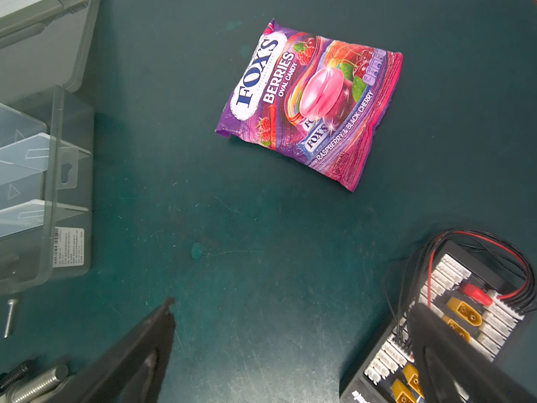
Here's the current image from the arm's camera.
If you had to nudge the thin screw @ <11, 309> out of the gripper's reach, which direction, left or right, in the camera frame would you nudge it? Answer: left
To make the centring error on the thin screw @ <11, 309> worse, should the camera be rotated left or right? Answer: right
